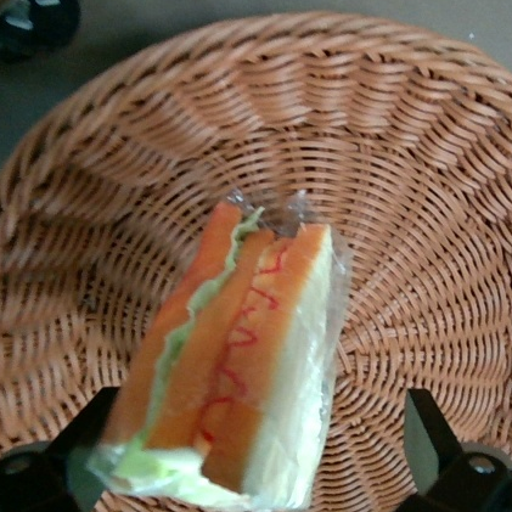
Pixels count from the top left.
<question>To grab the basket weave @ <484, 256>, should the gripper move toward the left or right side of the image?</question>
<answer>Right</answer>
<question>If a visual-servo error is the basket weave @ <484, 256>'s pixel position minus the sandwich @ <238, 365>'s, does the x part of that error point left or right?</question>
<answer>Right</answer>
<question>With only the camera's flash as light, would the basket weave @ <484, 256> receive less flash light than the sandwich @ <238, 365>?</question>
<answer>Yes</answer>
